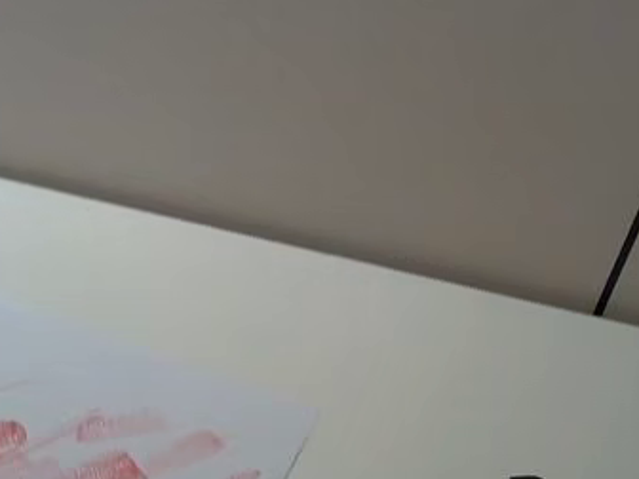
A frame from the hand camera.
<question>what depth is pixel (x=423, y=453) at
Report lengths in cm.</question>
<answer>28.5</answer>
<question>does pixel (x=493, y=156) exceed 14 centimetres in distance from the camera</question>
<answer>yes</answer>
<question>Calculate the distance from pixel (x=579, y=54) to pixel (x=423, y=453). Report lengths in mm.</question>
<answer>171</answer>
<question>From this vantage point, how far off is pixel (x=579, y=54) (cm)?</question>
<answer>30.5</answer>
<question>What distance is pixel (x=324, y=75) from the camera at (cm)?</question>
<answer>34.6</answer>
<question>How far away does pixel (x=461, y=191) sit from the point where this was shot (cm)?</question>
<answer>35.4</answer>
